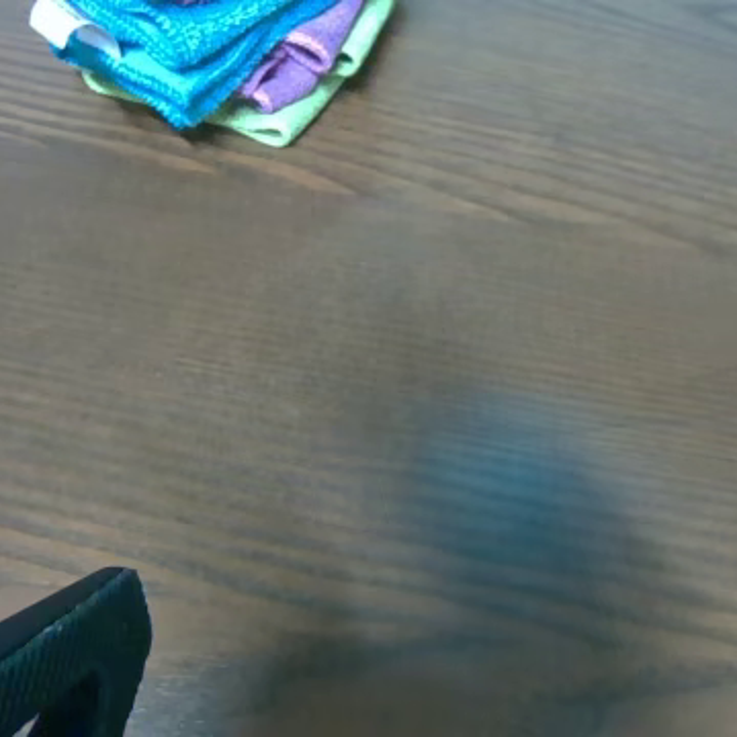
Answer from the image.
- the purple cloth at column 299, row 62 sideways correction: 2.6in to the left
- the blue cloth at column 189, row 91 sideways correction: 4.0in to the left
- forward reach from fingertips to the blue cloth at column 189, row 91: 8.3in
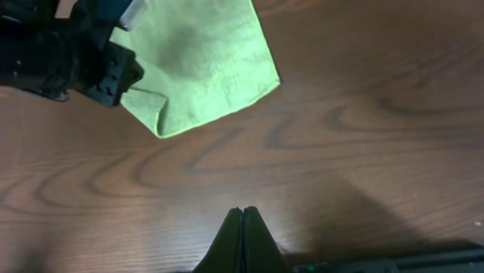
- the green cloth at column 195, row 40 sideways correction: 3.2in to the left
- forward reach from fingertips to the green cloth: 15.6in
